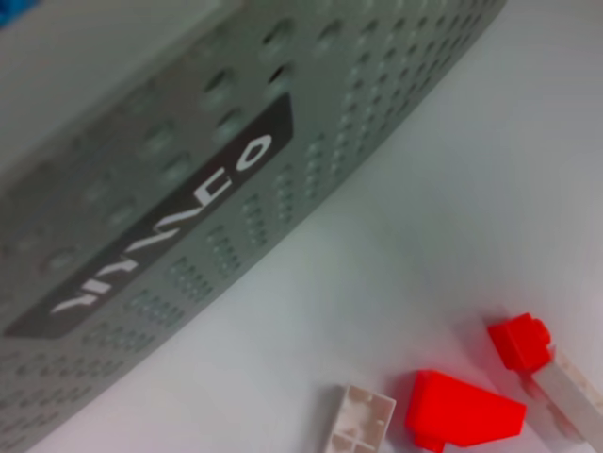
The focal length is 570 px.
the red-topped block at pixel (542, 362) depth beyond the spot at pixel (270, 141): 8cm
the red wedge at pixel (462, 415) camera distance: 18cm
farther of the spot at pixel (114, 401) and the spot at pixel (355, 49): the spot at pixel (114, 401)
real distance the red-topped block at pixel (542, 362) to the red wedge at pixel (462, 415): 3cm
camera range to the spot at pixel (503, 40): 22cm
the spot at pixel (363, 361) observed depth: 19cm
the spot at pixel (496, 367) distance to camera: 19cm
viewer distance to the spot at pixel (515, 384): 19cm
